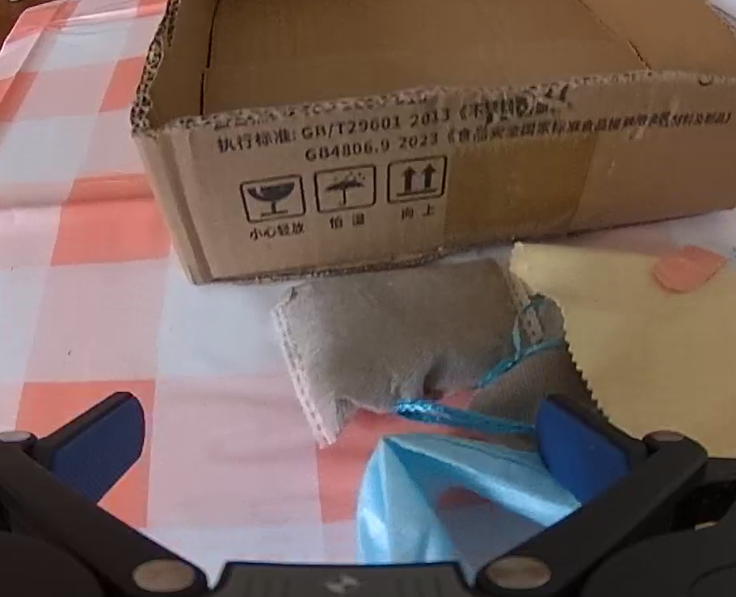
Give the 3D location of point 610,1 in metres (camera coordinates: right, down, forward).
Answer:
(0.151, -0.179, 0.316)

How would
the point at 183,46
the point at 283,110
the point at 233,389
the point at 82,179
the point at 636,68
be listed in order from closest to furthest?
the point at 283,110 → the point at 233,389 → the point at 183,46 → the point at 82,179 → the point at 636,68

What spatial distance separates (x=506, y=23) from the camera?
0.326 metres

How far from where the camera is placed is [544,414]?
0.417ft

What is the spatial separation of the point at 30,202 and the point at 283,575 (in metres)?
0.254

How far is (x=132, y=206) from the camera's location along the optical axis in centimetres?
24.9

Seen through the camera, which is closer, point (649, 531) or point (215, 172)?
point (649, 531)

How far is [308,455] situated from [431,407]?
0.047 metres

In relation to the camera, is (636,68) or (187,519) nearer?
(187,519)

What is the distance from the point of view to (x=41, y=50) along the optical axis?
1.105 feet

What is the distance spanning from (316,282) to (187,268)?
4.7 centimetres

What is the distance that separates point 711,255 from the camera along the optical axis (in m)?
0.216

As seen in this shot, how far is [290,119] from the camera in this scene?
0.548 feet

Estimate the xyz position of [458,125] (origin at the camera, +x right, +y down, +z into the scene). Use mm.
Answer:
(28, -53, 180)

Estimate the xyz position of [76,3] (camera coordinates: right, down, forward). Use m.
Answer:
(-0.221, -0.221, 0.379)

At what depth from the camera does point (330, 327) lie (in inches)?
7.72

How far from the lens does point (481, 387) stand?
186 millimetres

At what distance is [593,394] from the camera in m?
0.162

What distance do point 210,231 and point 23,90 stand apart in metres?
0.215

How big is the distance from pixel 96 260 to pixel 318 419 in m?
0.121

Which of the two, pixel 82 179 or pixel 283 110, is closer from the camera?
pixel 283 110

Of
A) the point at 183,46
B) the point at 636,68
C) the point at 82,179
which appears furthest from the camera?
the point at 636,68

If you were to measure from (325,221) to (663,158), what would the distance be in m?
0.131
